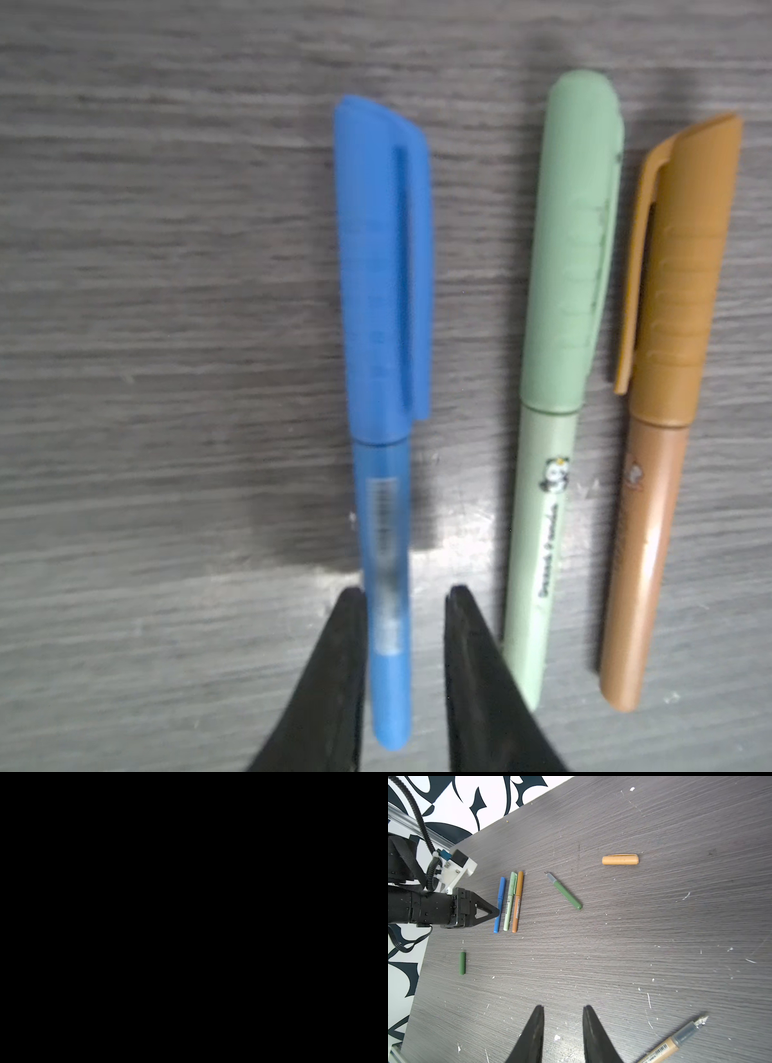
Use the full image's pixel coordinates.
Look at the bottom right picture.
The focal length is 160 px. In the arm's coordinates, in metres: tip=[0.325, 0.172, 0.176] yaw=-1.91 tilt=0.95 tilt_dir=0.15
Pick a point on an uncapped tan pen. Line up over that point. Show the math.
Uncapped tan pen: pixel (673, 1040)
Where the gripper would land: (626, 993)
Error right in the picture ≈ 0.047 m
Error up in the picture ≈ -0.045 m
Picture right, in the arm's axes = (cos(yaw), sin(yaw)) = (cos(-1.91), sin(-1.91)) = (-0.333, -0.943)
Picture up, in the arm's axes = (-sin(yaw), cos(yaw)) = (0.943, -0.333)
Move = error right · picture right + error up · picture up = 0.047 · (-0.333, -0.943) + (-0.045) · (0.943, -0.333) = (-0.058, -0.029) m
Goal = tip + move = (0.325, 0.172) + (-0.058, -0.029) = (0.267, 0.143) m
Distance to move = √((-0.058)² + (-0.029)²) = 0.065 m
Lined up to begin with (within 0.02 m)? 0.065 ≥ 0.02, so no
